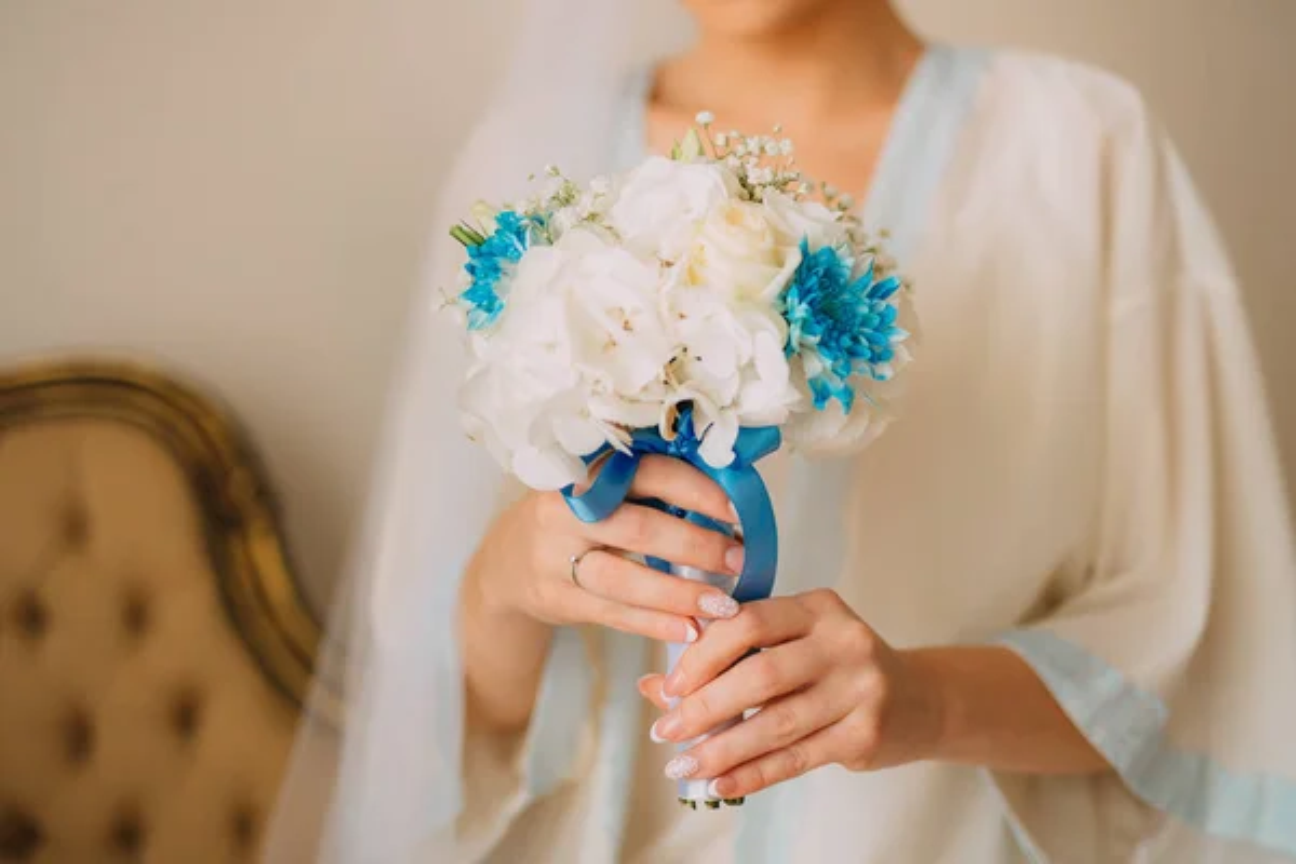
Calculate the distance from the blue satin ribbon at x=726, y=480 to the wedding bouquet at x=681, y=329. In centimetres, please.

About 8.6 centimetres, straight-line.

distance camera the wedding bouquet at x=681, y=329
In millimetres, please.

I'd estimate 798 millimetres.

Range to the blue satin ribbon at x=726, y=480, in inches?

I'd estimate 33.2 inches.

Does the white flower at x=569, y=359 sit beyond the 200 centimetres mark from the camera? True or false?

false

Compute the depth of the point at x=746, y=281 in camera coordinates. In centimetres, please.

Roughly 80.2 centimetres.

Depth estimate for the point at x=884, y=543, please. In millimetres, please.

1061 millimetres, roughly.

